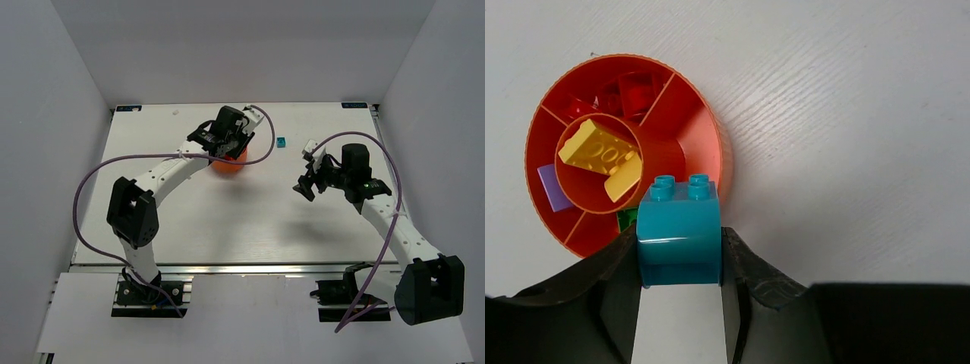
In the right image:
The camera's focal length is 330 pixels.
Can I get the width of the cyan brick at <678, 233> in inches?
=> 1.3 in
What's the distance from my viewpoint to the cyan brick at <678, 233> in inches?
=> 5.1 in
